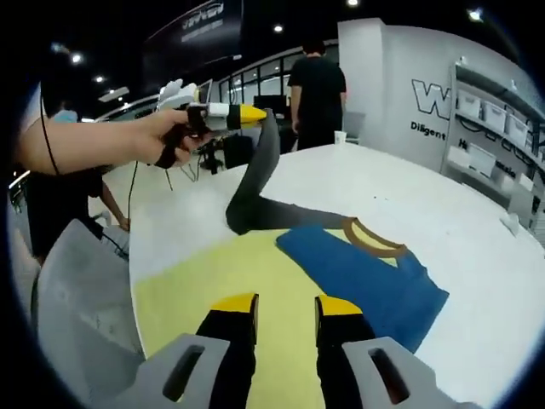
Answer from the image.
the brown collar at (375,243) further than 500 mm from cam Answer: no
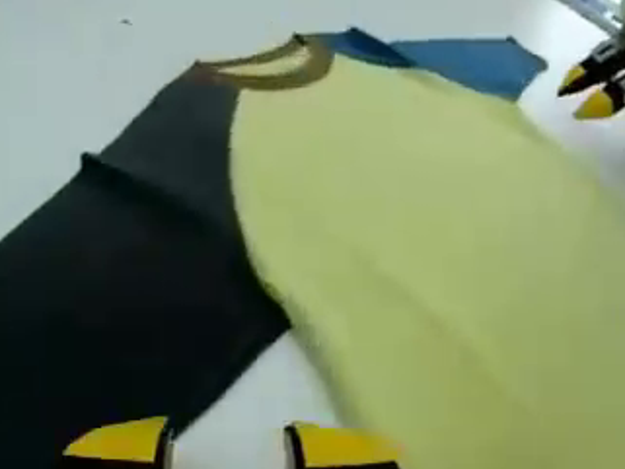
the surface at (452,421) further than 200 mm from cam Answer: no
